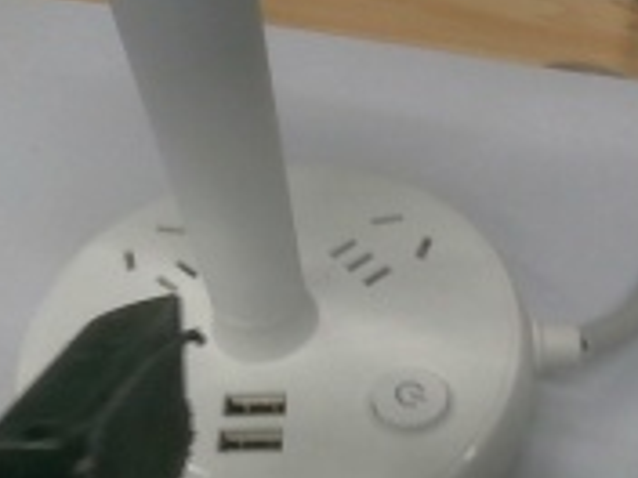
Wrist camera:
What's the distance to the spot at pixel (614,244) from the camera position?
around 229 mm
Is the spot at pixel (291,305) less than 400 mm from the camera? Answer yes or no.
yes
How far does the camera sit from the spot at pixel (349,110)?
around 290 mm
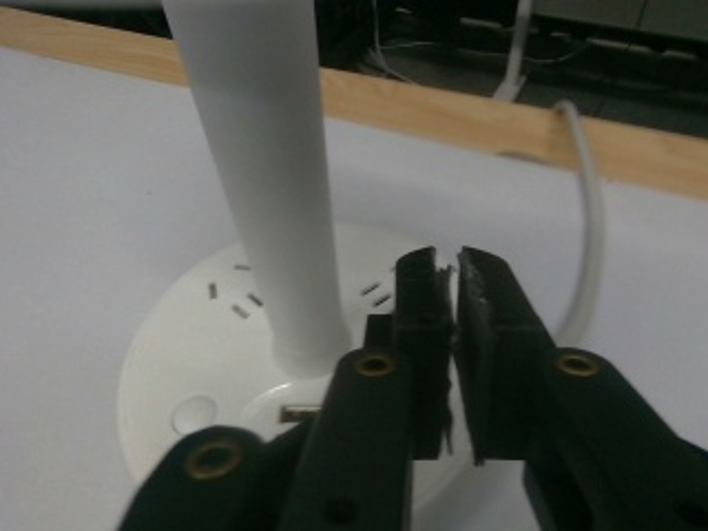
What's the distance to the spot at pixel (386,290) from the camera position?
around 165 mm
Is the spot at pixel (461,180) less than 110 mm from the camera? Answer yes or no.
no
How far does the camera sit from the spot at pixel (512,175)?
around 255 mm
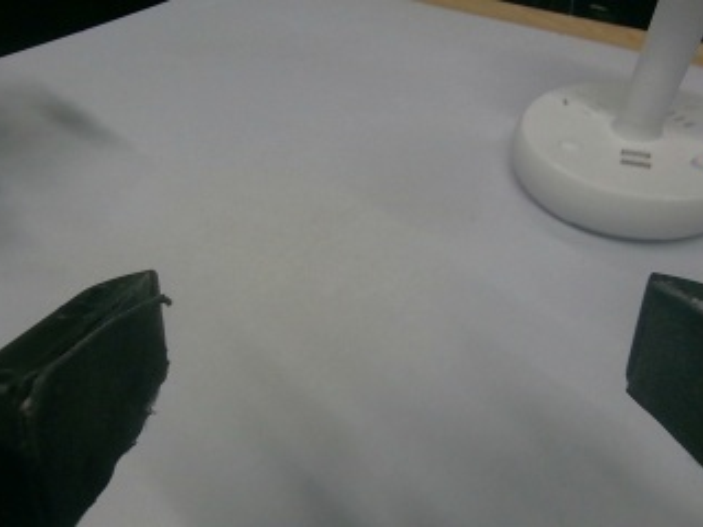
What's the distance to the spot at pixel (115,339) from the camera position?
around 70 mm
Is the spot at pixel (607,501) less than 270 mm from the camera? Answer yes or no.
yes
How far does the camera sit from the spot at pixel (183,93)?
around 376 mm
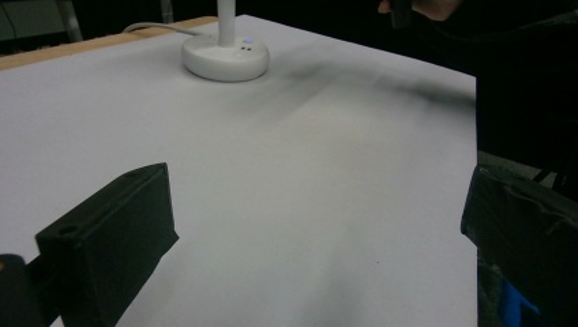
What's the distance to the spot at pixel (284,198) from the camera position?
around 228 mm
Is the spot at pixel (432,67) less than 900 mm from the camera? Answer yes or no.
yes
How far does the camera sit from the spot at pixel (338,75)?
around 447 mm
